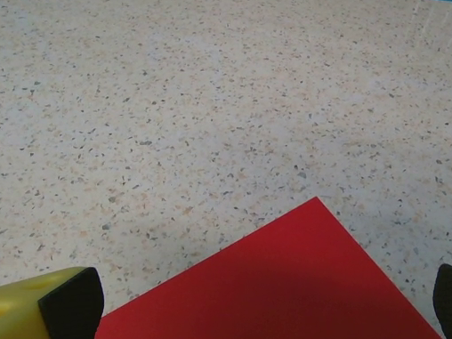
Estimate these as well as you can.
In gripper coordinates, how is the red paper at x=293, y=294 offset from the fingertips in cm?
right 1.2 centimeters; down 6.1 centimeters; forward 5.1 centimeters
